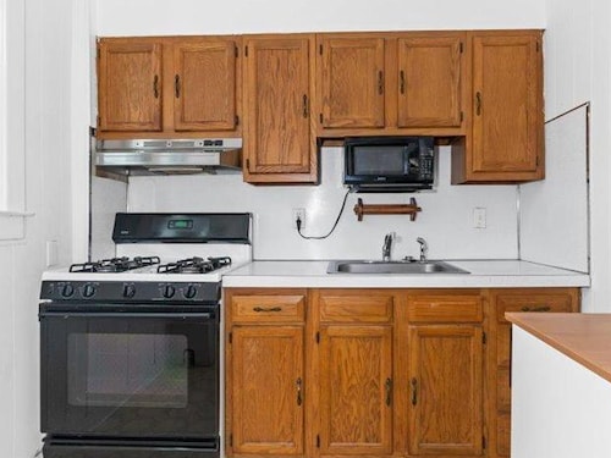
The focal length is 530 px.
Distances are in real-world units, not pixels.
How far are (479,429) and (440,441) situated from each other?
18 cm

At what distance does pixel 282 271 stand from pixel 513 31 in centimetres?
173

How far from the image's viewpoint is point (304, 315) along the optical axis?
7.89 feet

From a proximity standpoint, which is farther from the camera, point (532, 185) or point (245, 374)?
point (532, 185)

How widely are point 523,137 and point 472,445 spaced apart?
59.9 inches

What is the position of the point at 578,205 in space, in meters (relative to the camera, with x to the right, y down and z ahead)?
(1.23, -0.10, 2.31)

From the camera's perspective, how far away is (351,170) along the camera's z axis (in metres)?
2.76

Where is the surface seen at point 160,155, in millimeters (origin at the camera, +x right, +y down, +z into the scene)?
(-718, -366, 2650)

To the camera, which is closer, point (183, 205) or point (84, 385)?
point (84, 385)

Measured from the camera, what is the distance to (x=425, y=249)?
3.01 m

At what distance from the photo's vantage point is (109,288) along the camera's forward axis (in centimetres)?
238

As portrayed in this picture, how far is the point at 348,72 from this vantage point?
273cm

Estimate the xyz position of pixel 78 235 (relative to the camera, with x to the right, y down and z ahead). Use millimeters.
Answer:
(-1184, 30, 2822)

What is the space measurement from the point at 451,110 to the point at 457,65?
24 centimetres

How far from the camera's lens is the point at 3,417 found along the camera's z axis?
226 cm

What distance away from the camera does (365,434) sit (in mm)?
2403

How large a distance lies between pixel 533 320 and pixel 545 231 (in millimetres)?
1565

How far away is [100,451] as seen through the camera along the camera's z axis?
240 centimetres

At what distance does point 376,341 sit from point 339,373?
0.22 metres

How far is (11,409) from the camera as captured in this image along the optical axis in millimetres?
2317
